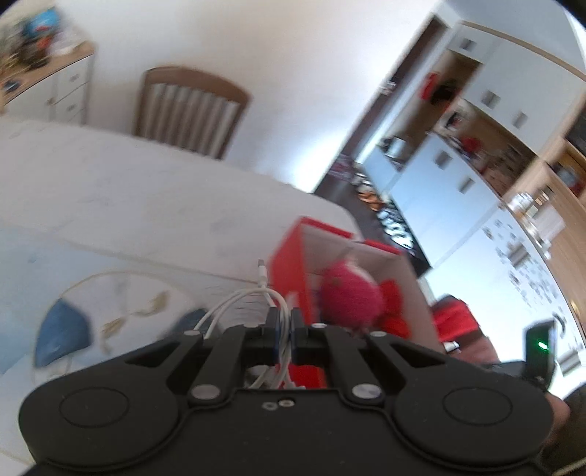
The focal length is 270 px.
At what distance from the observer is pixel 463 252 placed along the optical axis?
5.630 feet

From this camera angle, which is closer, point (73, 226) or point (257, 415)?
point (257, 415)

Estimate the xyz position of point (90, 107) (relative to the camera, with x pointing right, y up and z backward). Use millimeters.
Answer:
(-897, 648, -877)

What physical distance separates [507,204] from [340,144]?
130.3cm

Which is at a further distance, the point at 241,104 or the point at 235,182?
the point at 241,104

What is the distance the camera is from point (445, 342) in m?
0.613

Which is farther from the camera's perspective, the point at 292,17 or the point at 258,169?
the point at 258,169

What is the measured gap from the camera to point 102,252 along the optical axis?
0.303 meters

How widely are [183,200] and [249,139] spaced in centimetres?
87.9

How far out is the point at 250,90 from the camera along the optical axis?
1015mm

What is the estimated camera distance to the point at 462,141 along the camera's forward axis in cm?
205.3

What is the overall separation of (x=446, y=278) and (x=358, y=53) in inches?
65.33

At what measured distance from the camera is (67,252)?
27.3 cm

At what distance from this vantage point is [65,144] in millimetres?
373

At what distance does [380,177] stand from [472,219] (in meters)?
1.227

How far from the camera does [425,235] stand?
208.2 cm

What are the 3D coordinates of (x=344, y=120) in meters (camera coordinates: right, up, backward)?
(0.270, 0.619, -1.185)
